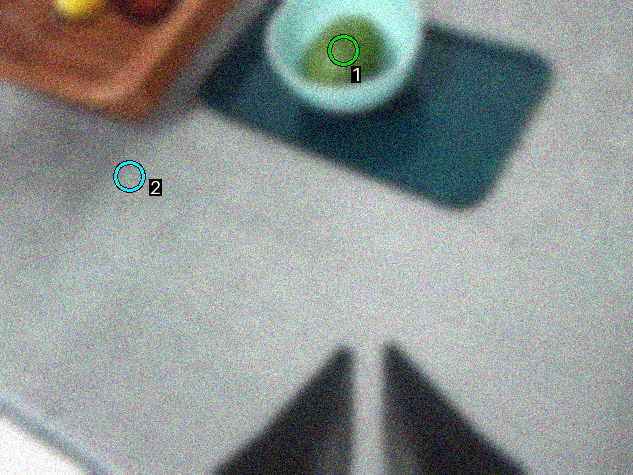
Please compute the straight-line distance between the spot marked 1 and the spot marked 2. 7.9 inches.
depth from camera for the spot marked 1 17.9 inches.
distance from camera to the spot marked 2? 19.7 inches.
